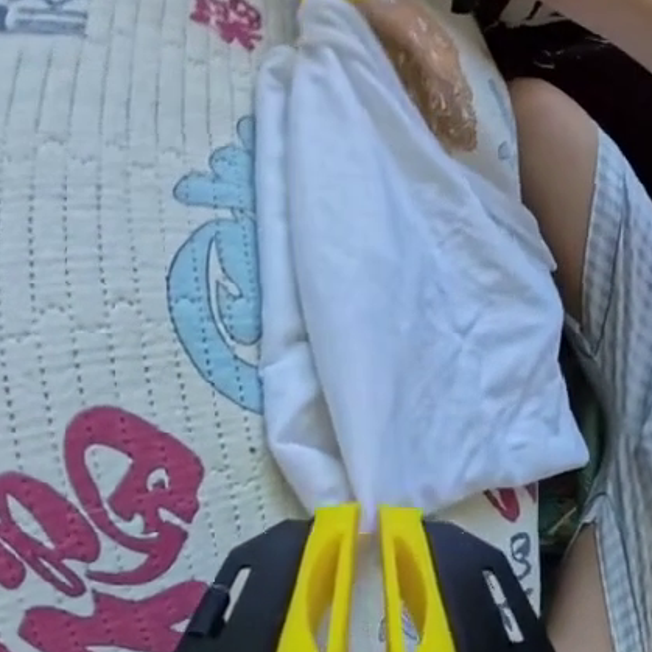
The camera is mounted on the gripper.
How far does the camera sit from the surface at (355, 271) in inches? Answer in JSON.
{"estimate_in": 9.5}
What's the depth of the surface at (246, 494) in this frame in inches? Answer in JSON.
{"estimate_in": 7.4}
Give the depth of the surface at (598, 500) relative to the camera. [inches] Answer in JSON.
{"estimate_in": 19.9}
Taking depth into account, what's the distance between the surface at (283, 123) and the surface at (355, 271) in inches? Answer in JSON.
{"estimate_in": 4.0}
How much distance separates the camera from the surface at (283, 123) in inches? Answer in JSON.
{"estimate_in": 10.1}
